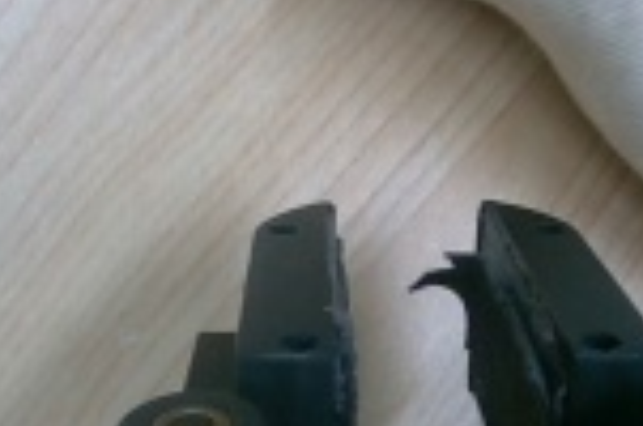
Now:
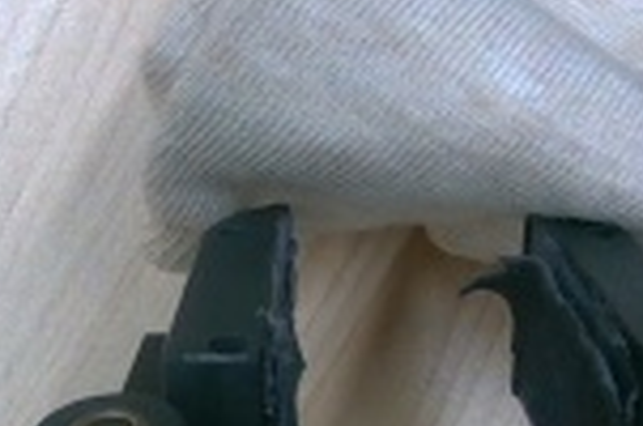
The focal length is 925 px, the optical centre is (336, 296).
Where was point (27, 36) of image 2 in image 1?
out of view
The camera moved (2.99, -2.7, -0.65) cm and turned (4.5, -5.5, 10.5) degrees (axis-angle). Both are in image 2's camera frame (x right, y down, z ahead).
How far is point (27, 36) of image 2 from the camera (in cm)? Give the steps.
In image 1: out of view, so can't triangulate
Depth ≈ 13.7 cm
